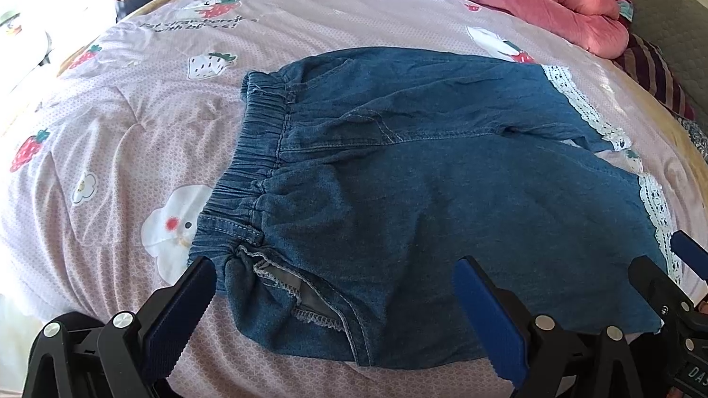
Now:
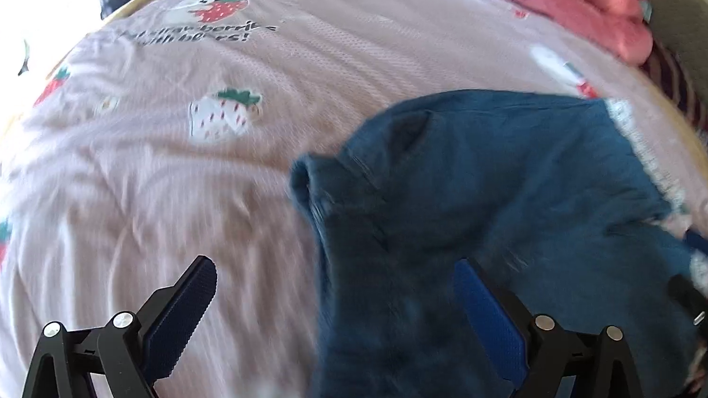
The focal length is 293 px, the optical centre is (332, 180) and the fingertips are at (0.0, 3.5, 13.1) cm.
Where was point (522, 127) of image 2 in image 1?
[430, 71]
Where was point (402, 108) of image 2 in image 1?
[325, 55]
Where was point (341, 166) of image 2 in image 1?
[270, 76]
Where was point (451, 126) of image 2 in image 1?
[359, 64]
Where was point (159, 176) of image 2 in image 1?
[164, 96]
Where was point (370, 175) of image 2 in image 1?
[287, 80]
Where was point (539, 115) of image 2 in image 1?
[452, 65]
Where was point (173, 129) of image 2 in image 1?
[177, 73]
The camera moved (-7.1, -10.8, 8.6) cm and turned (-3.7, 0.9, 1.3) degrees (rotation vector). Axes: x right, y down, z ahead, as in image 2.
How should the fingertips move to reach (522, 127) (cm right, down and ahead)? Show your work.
In image 1: (430, 71)
Lens distortion: too large to triangulate
Estimated depth ≈ 22.8 cm
Right of the camera ≈ 17.8 cm
Down from the camera ≈ -5.0 cm
From the fingertips = (right, down, depth) − fingertips = (17.8, -5.0, 22.8) − (0.0, 3.5, 13.1) = (17.8, -8.5, 9.7) cm
Would the fingertips close on that exact spot? no
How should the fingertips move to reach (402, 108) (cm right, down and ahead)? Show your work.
In image 1: (325, 55)
Lens distortion: small
With the camera's turn undone = (325, 55) rotated by (3.7, -0.9, -1.3) degrees = (317, 32)
Disparity in x = 317 − 402 = -85 px
Pixels from centre = 317 − 332 = -15 px
Depth = (focal length × move right − pixels from centre × move ahead) / disparity = (293 × (-7.1) − (-15) × 8.6) / (-85) = (-2080.3 − (-129)) / (-85) = -1951.3 / (-85) = 23.0 cm
Right of the camera ≈ 5.8 cm
Down from the camera ≈ -5.9 cm
From the fingertips = (right, down, depth) − fingertips = (5.8, -5.9, 23.0) − (0.0, 3.5, 13.1) = (5.8, -9.4, 9.9) cm
Would the fingertips close on that exact spot? no
